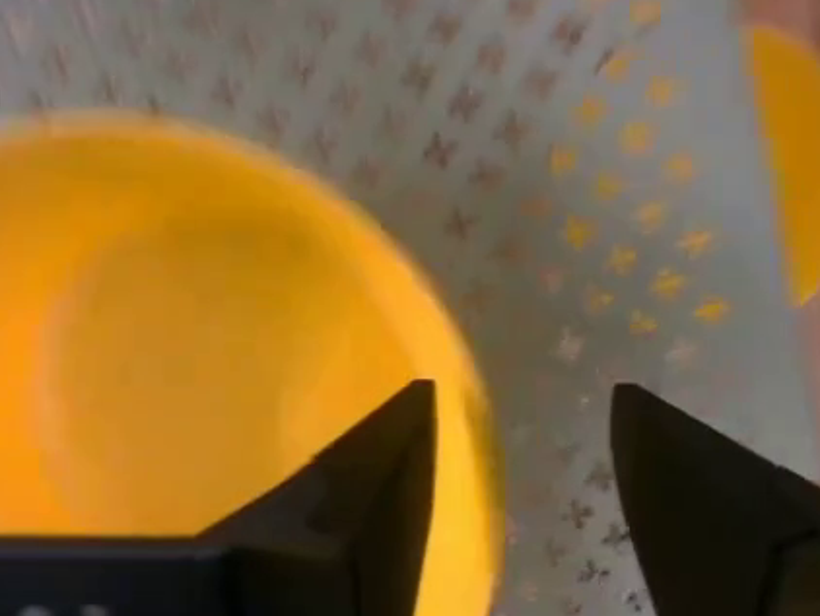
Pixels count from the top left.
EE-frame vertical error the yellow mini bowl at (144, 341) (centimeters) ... up: 0.2
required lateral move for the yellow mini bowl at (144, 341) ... left
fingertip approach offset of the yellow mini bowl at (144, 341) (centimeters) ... 2.9
